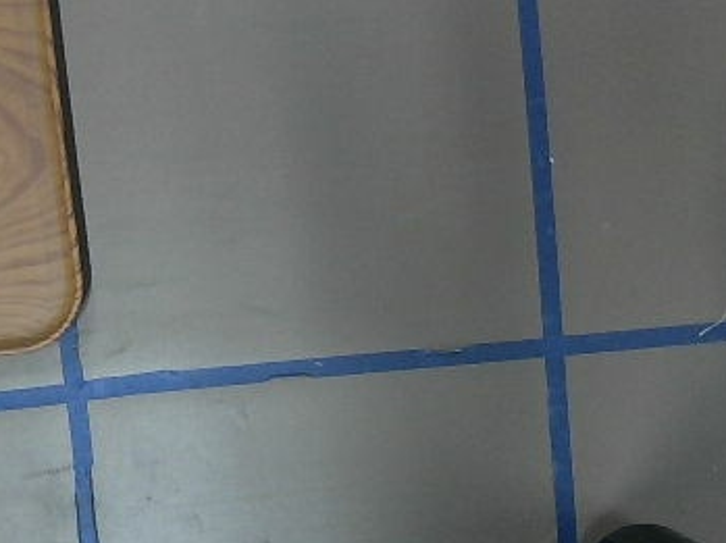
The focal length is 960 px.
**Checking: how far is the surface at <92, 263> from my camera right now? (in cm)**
About 47.3 cm

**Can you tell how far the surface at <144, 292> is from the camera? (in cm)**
About 47.6 cm

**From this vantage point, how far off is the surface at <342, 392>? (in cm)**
About 48.5 cm

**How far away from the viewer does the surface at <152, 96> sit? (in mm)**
About 478 mm

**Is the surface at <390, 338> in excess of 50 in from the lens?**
No

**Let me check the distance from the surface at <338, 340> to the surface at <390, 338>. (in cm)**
About 2.6 cm

